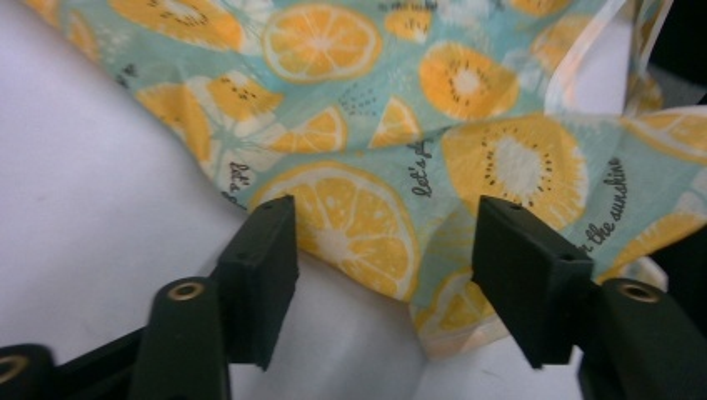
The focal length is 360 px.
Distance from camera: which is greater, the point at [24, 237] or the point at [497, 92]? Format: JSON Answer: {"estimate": "point at [497, 92]"}
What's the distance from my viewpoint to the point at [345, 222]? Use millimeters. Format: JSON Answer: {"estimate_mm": 93}
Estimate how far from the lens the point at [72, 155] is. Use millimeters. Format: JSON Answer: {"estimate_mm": 115}
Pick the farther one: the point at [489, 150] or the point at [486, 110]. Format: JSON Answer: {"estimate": "point at [486, 110]"}
